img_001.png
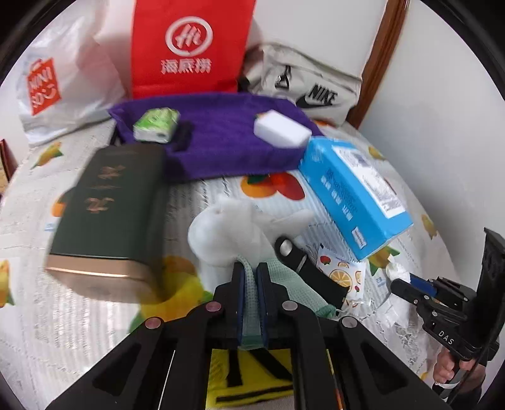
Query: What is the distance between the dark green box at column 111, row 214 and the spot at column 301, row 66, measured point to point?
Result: Around 457 mm, point to point.
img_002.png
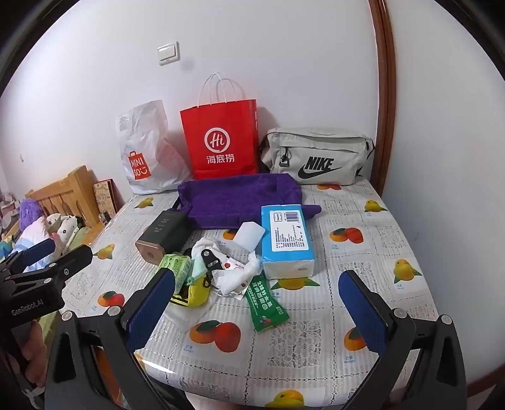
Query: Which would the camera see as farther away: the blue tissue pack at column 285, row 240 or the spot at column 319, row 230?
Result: The spot at column 319, row 230 is the more distant one.
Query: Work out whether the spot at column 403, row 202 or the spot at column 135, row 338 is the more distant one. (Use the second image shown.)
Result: That would be the spot at column 403, row 202.
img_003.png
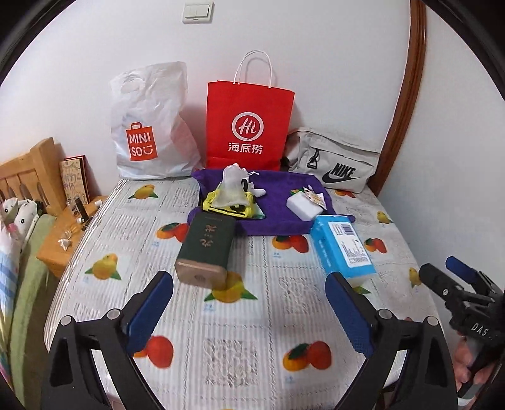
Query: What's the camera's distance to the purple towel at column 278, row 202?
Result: It's roughly 502 mm from the lens.
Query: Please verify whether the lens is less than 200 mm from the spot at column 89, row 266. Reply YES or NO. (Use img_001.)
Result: YES
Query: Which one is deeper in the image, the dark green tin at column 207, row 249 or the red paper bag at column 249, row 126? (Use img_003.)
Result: My answer is the red paper bag.
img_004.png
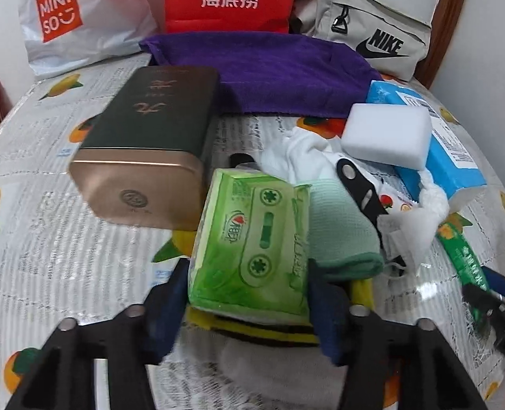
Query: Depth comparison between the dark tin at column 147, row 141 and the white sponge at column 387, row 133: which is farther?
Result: The white sponge lies farther out.
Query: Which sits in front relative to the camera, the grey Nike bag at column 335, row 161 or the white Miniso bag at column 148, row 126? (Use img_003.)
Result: The white Miniso bag sits closer.
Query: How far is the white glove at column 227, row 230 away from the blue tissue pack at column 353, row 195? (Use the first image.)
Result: Estimated: 145 mm.
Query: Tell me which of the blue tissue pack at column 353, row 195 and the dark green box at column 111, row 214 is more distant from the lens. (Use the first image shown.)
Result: The blue tissue pack lies farther out.
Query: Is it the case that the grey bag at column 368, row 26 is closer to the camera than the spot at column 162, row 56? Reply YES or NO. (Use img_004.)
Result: NO
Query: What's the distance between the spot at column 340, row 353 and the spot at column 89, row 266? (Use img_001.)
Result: Roughly 125 mm.
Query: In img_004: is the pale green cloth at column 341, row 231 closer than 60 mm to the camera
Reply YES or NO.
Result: NO
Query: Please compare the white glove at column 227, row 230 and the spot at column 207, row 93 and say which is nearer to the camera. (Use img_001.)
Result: Should be the white glove at column 227, row 230.
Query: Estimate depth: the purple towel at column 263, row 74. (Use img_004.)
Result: It's roughly 298 mm from the lens.
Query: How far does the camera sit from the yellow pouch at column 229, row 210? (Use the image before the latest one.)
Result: It's roughly 400 mm from the lens.
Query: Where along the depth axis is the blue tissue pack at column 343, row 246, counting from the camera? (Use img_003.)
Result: The blue tissue pack at column 343, row 246 sits about 342 mm away.
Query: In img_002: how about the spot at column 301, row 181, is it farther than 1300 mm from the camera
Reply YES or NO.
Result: NO
